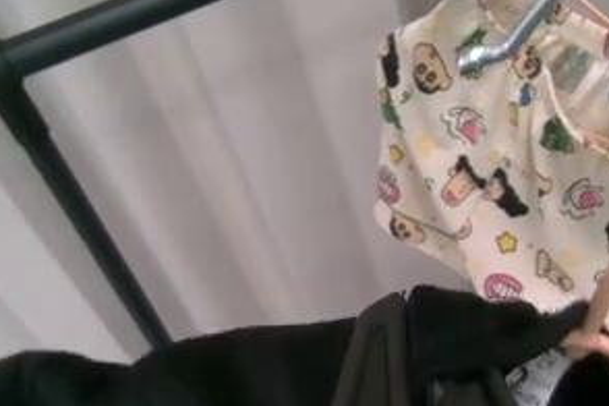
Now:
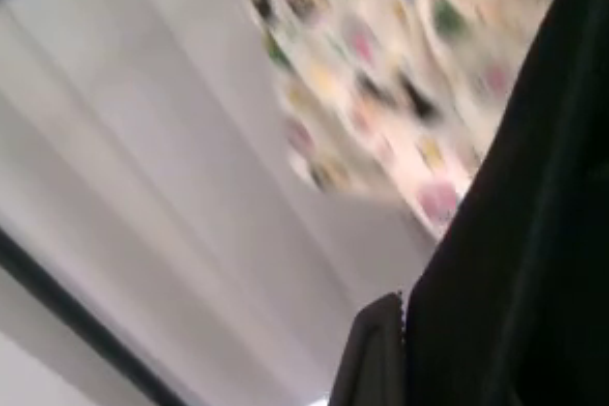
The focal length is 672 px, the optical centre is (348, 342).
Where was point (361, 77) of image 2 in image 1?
[461, 157]
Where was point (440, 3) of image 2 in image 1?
[552, 118]
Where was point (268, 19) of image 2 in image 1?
[390, 79]
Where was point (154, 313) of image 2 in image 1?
[209, 301]
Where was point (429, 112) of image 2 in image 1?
[516, 208]
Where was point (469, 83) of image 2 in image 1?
[560, 196]
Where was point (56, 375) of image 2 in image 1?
[104, 333]
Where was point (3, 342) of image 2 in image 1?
[66, 290]
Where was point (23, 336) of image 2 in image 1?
[86, 290]
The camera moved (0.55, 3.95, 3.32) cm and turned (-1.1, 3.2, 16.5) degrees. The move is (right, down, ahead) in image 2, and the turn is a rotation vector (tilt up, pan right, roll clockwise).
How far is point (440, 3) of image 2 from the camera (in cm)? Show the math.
Same point in image 1: (552, 118)
Lens distortion: too large to triangulate
Depth ≈ 55.7 cm
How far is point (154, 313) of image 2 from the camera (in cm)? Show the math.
Same point in image 1: (209, 301)
Lens distortion: small
With the camera's turn undone = (209, 301) rotated by (1.1, -3.2, -16.5) degrees = (162, 335)
Parallax in y = 335 − 313 = 22 px
Pixels from centre = 335 − 342 = -7 px
Depth = (focal length × move down − pixels from centre × move ahead) ÷ parallax = (672 × 3.95 − (-7) × 3.32) ÷ 22 = (2654.4 − (-23.24)) ÷ 22 = 2677.64 ÷ 22 = 121.7 cm
